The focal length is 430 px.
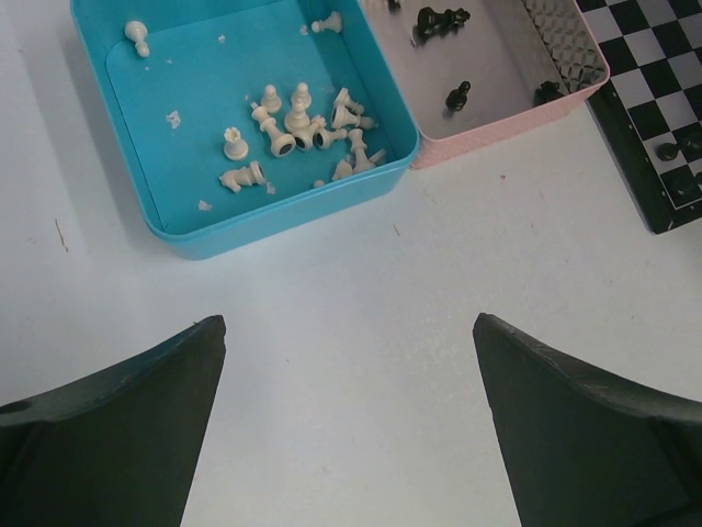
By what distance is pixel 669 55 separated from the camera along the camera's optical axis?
385 millimetres

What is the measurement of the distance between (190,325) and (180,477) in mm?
201

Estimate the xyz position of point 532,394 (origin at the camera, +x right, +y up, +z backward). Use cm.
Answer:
(4.2, -3.0, -10.0)

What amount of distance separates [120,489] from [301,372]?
8.79 inches

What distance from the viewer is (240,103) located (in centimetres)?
33.0

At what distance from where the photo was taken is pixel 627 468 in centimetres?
6.6

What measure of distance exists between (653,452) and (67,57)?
0.410 metres

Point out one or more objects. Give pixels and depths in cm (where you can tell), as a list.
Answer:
- blue tray (165, 220)
- pink tray (494, 126): 31.5 cm

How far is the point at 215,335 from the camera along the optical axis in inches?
5.44

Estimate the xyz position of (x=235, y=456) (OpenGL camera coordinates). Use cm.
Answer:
(-8.0, -12.7, -28.7)

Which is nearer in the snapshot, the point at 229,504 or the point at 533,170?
the point at 229,504

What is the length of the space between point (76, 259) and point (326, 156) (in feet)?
0.631

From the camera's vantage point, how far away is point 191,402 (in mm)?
117

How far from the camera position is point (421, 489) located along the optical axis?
30.1cm

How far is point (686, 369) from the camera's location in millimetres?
350

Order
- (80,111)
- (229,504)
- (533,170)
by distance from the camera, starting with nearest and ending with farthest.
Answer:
(229,504)
(80,111)
(533,170)

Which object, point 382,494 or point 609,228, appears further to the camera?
point 609,228

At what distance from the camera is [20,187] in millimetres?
298
